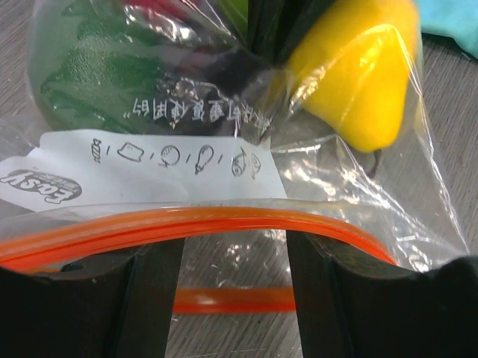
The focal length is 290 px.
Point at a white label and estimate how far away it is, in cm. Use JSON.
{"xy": [85, 167], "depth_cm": 11.9}
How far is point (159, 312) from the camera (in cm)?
10.3
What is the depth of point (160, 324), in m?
0.104
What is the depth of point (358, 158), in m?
0.188
